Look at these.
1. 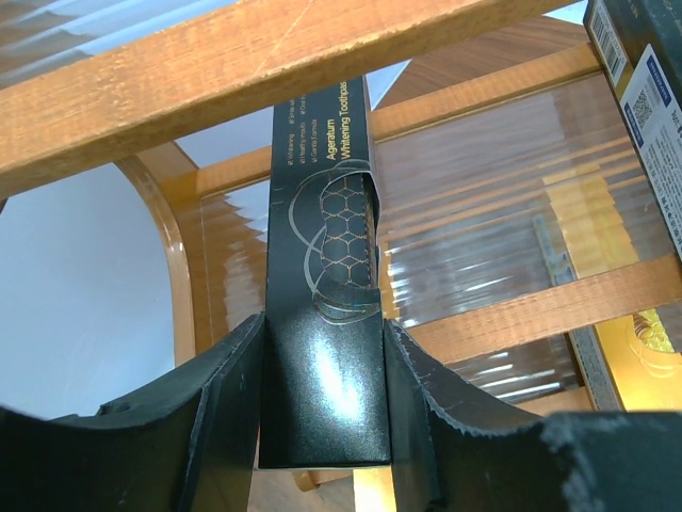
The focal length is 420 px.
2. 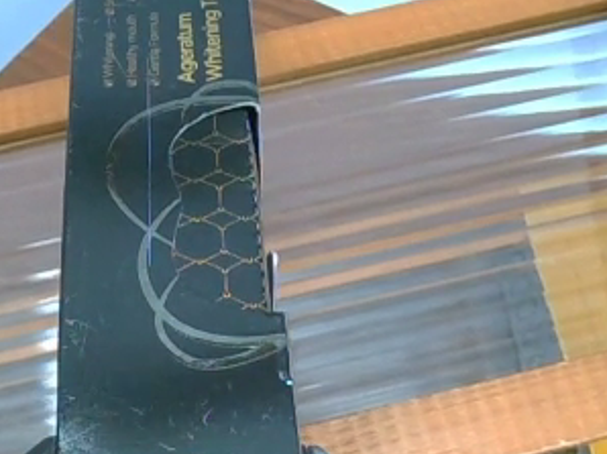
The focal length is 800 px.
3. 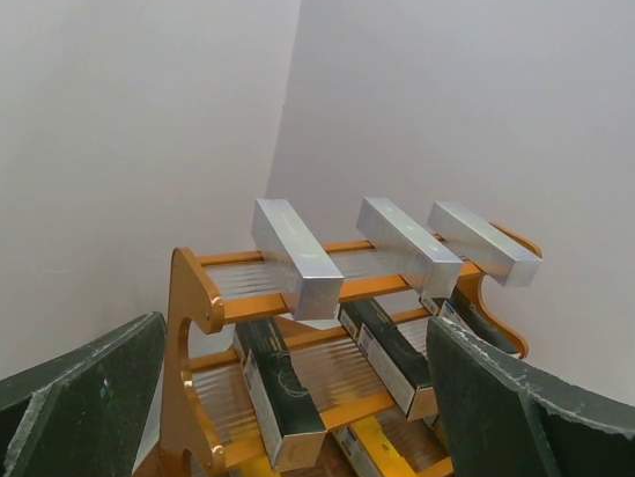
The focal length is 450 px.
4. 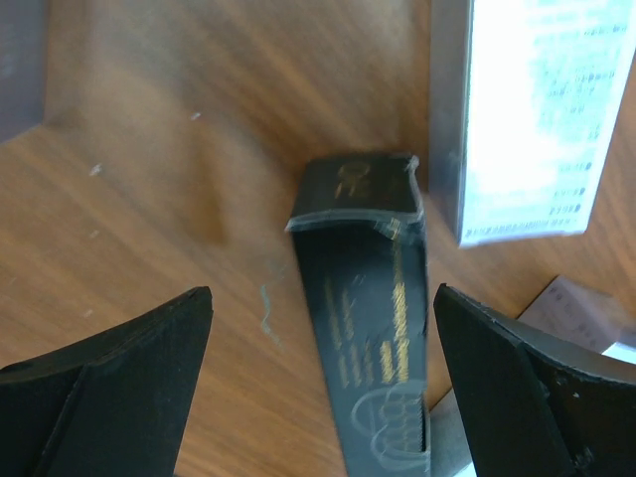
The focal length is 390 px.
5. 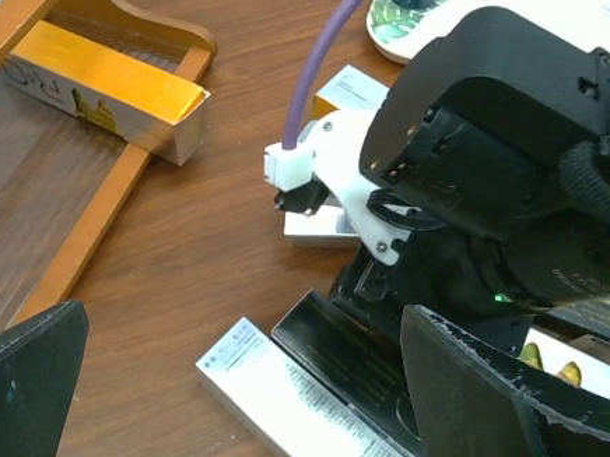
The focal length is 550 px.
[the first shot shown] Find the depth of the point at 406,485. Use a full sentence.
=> From the lens, the point at 406,485 is about 9.1cm away.
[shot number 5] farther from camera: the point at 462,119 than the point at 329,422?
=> No.
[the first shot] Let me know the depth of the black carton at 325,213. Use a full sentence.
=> The black carton at 325,213 sits 15.3cm from the camera.
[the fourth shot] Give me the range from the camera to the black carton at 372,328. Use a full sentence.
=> Looking through the camera, the black carton at 372,328 is about 13.6cm away.
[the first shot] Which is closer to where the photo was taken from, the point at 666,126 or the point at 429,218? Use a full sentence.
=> Checking the point at 666,126 against the point at 429,218, the one with less depth is the point at 666,126.
